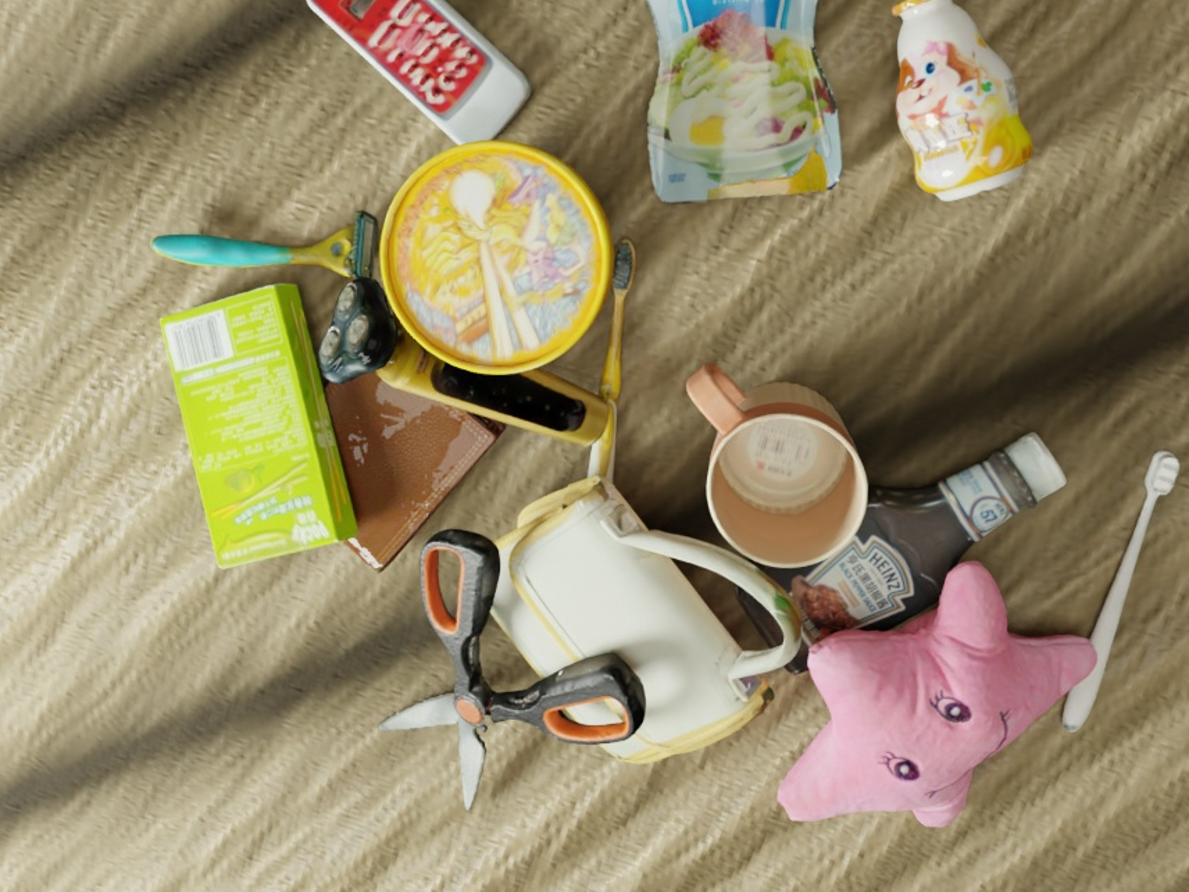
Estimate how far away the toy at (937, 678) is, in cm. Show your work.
Opposite edges: (1000, 589), (788, 818)
True size parallel to the image plane: about 18.0 cm
Size in pixels = sqrt((1000 - 788)^2 + (818 - 589)^2) = 312 px
Focal length: about 1270 px
Distance from the camera = focal length * true size / size in pixels = 1270 * 18.0 / 312 = 73.3 cm
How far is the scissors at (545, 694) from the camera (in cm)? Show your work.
Opposite edges: (426, 542), (638, 729)
True size parallel to the image plane: about 16.5 cm
Size in pixels = sqrt((638 - 426)^2 + (729 - 542)^2) = 283 px
Distance from the camera = focal length * true size / size in pixels = 1270 * 16.5 / 283 = 74.0 cm
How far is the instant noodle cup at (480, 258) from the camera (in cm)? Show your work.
Opposite edges: (494, 140), (494, 374)
True size parallel to the image plane: about 12.8 cm
Size in pixels = 374 - 140 = 234 px
Distance from the camera = focal length * true size / size in pixels = 1270 * 12.8 / 234 = 69.5 cm
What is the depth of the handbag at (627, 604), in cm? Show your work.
Opposite edges: (533, 502), (737, 732)
True size parallel to the image plane: about 17.2 cm
Size in pixels = sqrt((737 - 533)^2 + (732 - 502)^2) = 307 px
Distance from the camera = focal length * true size / size in pixels = 1270 * 17.2 / 307 = 71.2 cm
